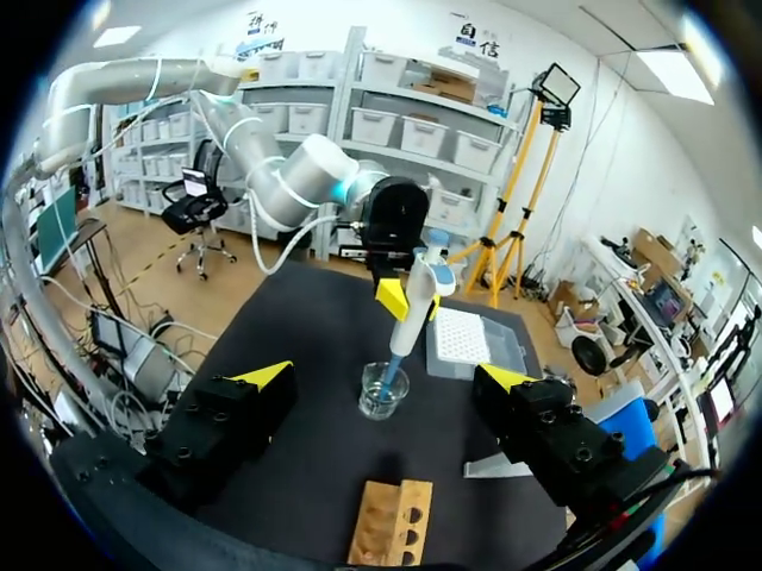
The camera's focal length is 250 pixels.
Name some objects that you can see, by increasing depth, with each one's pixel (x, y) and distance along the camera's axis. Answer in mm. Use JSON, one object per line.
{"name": "white storage bin", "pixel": [379, 68], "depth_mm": 1157}
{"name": "black office chair", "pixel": [183, 214], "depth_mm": 1226}
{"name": "metal shelf", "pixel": [422, 96], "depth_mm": 1230}
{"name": "computer monitor", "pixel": [195, 182], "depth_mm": 1286}
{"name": "white storage bin", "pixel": [304, 118], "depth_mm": 1386}
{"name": "white storage bin", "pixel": [370, 126], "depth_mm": 1387}
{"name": "white storage bin", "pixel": [476, 154], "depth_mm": 1391}
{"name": "white storage bin", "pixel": [274, 117], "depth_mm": 1391}
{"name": "white storage bin", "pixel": [426, 138], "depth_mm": 1391}
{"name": "metal shelf", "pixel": [436, 163], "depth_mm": 1477}
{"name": "white storage bin", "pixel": [451, 208], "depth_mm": 1625}
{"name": "yellow tripod", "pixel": [487, 256], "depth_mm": 1660}
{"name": "cardboard box", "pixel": [564, 295], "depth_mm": 1920}

